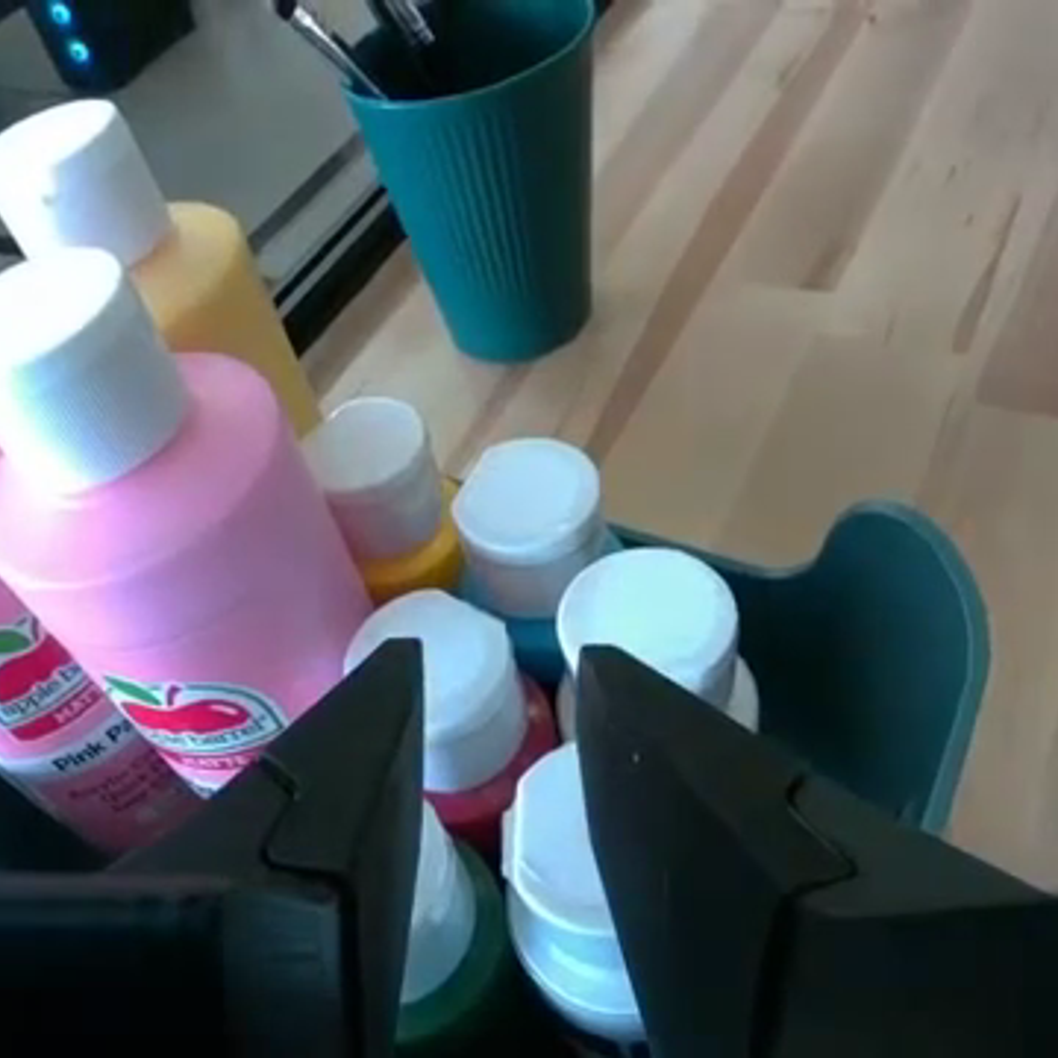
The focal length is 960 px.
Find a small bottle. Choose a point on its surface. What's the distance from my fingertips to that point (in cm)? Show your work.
Where the fingertips would meet: at (505, 703), depth ≈ 11.0 cm
Small bottle: at (160, 533), depth ≈ 13.0 cm
Forward = object depth - fingertip depth = 13.0 - 11.0 = 2.0 cm
Right of the fingertips ≈ -4.5 cm
Down from the fingertips ≈ -2.0 cm
Straight-line distance = sqrt(forward^2 + right^2 + down^2) = sqrt(2.0^2 + (-4.5)^2 + (-2.0)^2) = 5.3 cm
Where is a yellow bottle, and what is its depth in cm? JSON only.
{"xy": [389, 495], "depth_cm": 18.3}
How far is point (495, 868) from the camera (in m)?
0.162
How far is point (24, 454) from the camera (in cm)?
12.7
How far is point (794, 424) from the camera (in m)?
0.299
